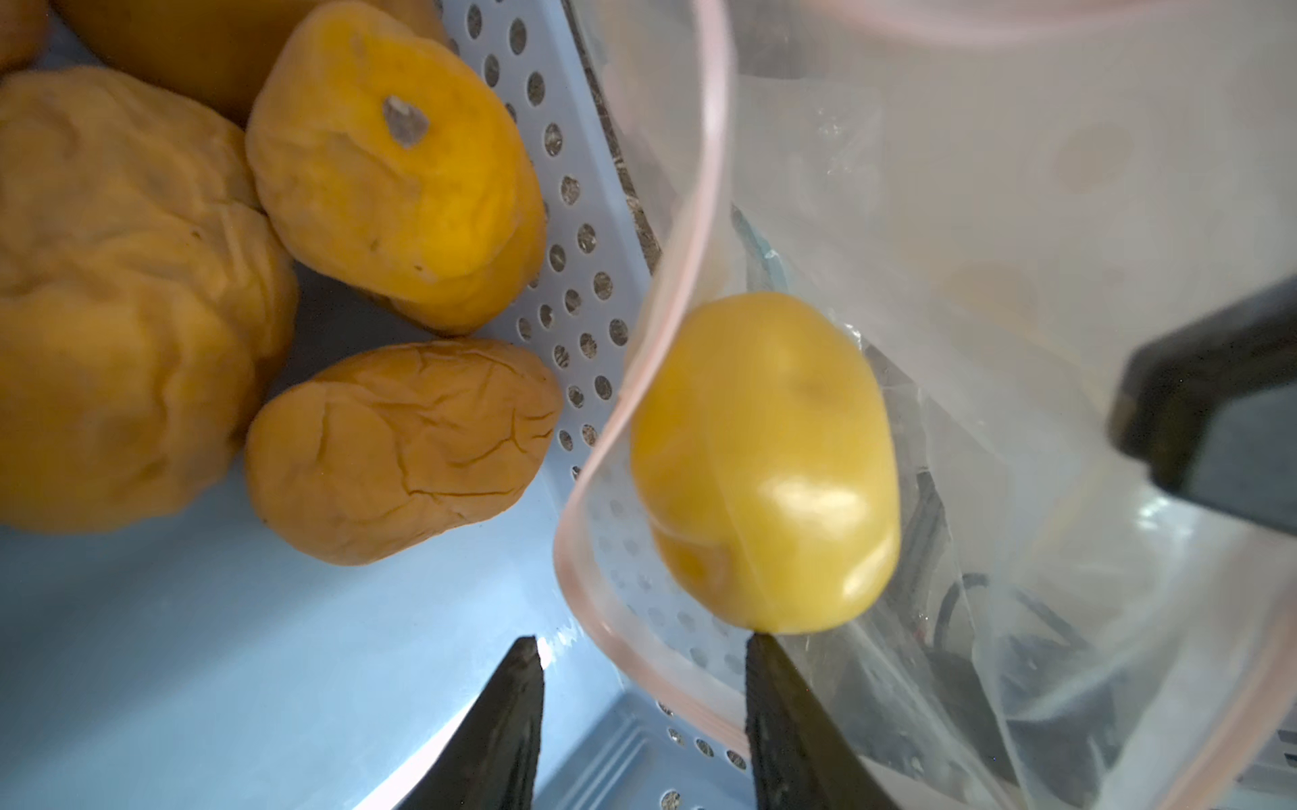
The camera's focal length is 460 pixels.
Input: If this photo were rotated 360 degrees, which side would the smoother yellow potato seen at (398, 190) be on, left or right?
Output: left
Input: Cutting away the image from the top down, is the smoother yellow potato seen at (398, 190) gone before the wrinkled potato seen at (394, 451)?
Output: yes
